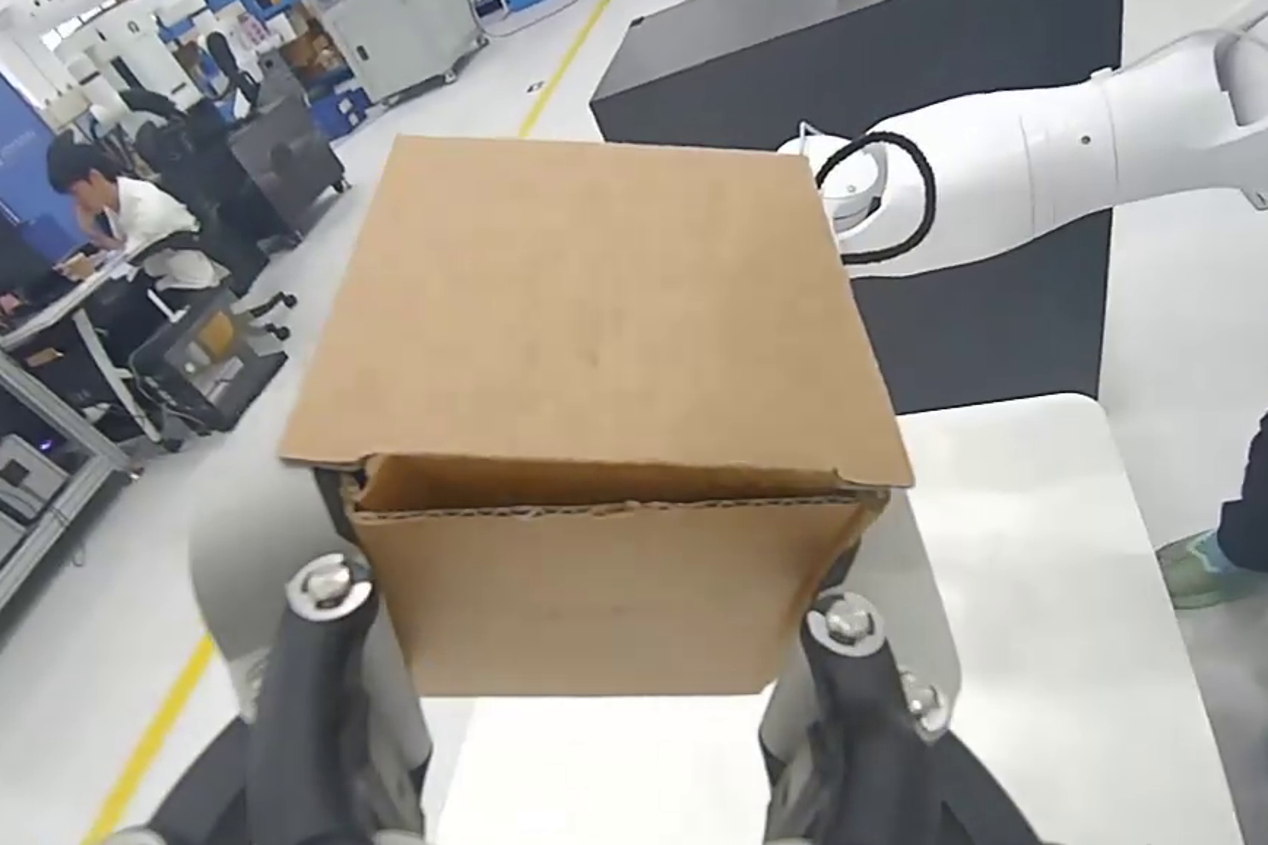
Query: Where along the depth axis is the brown corrugated cardboard carton at (595, 391), counting from the camera? Answer in cm. Digits only.
Result: 9.5
Query: width of the brown corrugated cardboard carton at (595, 391)? Answer in cm. Digits only.
Result: 8.1
